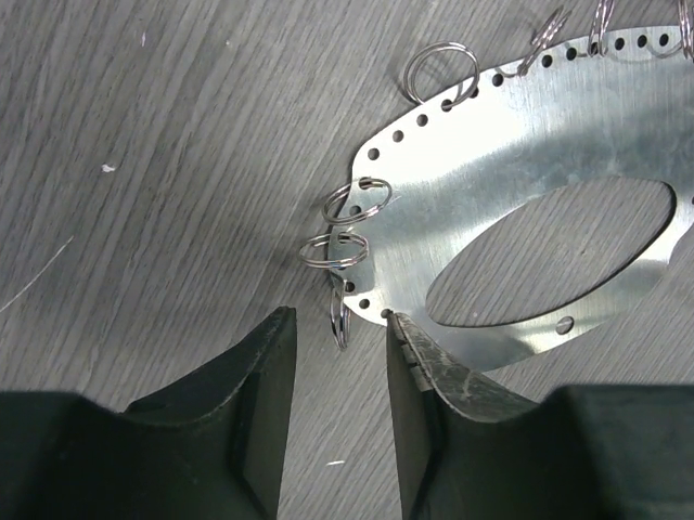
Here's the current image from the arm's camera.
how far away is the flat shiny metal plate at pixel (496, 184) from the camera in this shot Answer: about 16.8 cm
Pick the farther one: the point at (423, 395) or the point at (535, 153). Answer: the point at (535, 153)
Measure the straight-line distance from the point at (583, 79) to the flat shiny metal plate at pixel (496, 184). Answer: about 4.7 cm
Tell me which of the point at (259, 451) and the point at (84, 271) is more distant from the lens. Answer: the point at (84, 271)
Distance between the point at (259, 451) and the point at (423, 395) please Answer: about 3.4 cm
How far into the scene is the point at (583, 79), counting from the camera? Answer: about 16.4 cm
